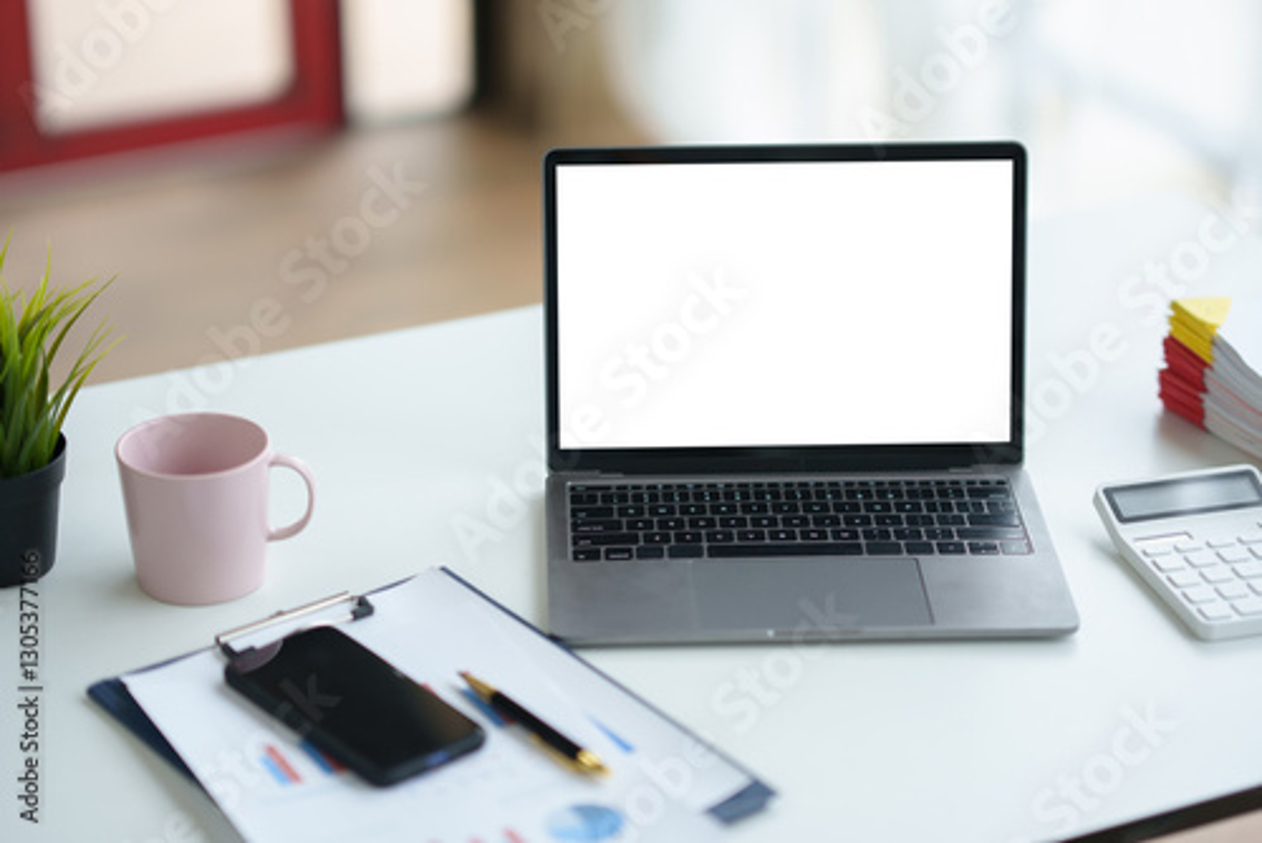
Depth order question: does the black smartphone come after pixel (1096, 382) going away from the camera? no
How much distance separates the camera from the clipboard clip? Roughly is fine. 145 centimeters
Please report the distance between the lens and the laptop. Roughly is fine. 159 centimeters
Range to the black clipboard? Roughly is fine. 145 centimeters
I need the actual distance from the black smartphone at (354, 705) to the pink ceramic mug at (200, 506), not the on-screen one. Roughly is fine. 16 centimeters
Quick one: depth of the pink ceramic mug? Roughly is fine. 145 centimeters
Guess how far the laptop keyboard is from the lens. Roughly is fine. 153 centimeters
From the camera, how far is pixel (528, 498)? Roughly is fine. 159 centimeters
